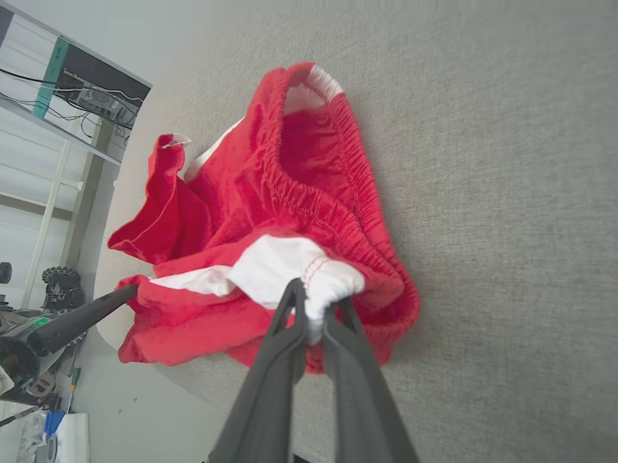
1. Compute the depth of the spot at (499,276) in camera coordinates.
115 mm
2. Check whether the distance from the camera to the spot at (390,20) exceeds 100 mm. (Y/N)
Y
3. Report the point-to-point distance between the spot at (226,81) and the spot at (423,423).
332 mm
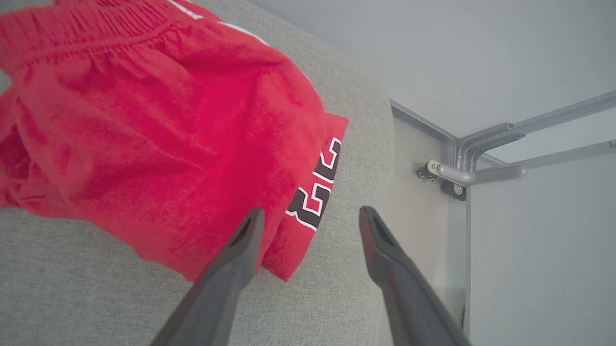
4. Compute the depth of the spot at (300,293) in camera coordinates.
207 mm
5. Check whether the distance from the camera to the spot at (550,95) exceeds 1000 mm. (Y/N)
N
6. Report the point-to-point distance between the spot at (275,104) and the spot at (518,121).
822 mm
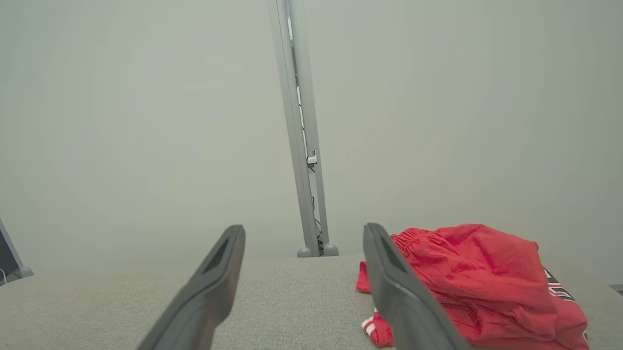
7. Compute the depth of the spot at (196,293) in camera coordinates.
81 mm
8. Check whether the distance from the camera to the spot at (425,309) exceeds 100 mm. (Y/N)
N
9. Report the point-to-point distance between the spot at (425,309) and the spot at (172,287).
470 mm
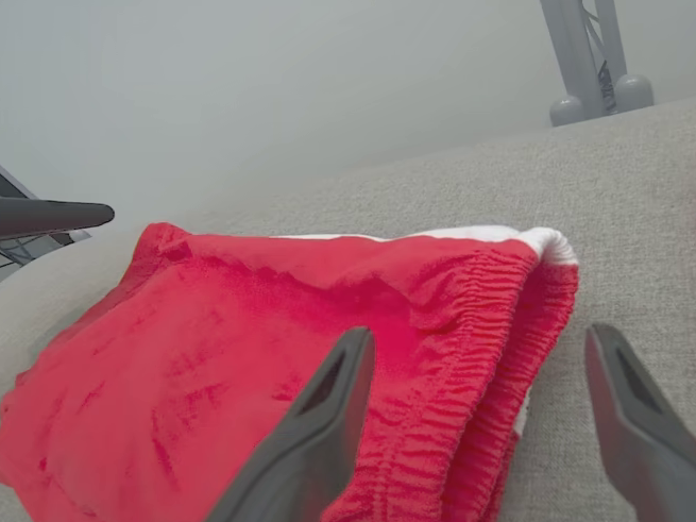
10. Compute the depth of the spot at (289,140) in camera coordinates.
748 mm
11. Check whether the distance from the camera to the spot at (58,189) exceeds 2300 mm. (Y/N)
N
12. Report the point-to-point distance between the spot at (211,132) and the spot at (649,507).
787 mm
